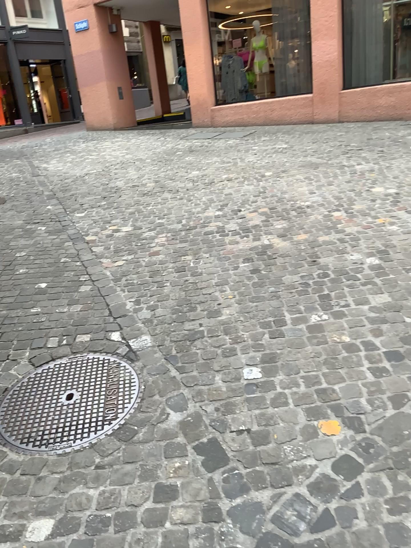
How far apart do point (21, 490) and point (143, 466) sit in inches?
18.7

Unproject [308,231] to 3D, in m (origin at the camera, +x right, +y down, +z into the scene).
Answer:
(0.87, -0.31, 3.83)

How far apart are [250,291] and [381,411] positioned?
1252mm

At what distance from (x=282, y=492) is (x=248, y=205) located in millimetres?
3311

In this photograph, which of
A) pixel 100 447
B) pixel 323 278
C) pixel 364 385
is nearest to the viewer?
pixel 100 447

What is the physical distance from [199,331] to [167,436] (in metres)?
0.79

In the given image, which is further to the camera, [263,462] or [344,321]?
[344,321]

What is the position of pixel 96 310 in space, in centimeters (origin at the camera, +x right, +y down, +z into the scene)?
(-72, 28, 302)

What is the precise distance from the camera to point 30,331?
2840 millimetres

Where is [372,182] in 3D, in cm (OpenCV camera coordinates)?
(179, -92, 483)

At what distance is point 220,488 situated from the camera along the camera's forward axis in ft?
5.56

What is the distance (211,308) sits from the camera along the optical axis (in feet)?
9.38

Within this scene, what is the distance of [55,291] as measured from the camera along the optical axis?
3.32 m

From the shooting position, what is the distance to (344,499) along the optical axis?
1587 millimetres

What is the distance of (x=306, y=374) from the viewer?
2197 mm

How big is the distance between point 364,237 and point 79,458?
2.64 metres

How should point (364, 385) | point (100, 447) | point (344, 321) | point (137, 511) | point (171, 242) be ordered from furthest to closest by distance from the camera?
point (171, 242) → point (344, 321) → point (364, 385) → point (100, 447) → point (137, 511)

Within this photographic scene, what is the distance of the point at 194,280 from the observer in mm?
3246

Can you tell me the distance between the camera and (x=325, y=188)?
190 inches

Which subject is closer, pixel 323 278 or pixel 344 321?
pixel 344 321

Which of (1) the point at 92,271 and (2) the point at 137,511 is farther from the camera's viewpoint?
(1) the point at 92,271

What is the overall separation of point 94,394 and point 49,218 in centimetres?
313

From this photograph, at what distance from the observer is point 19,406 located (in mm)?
2213
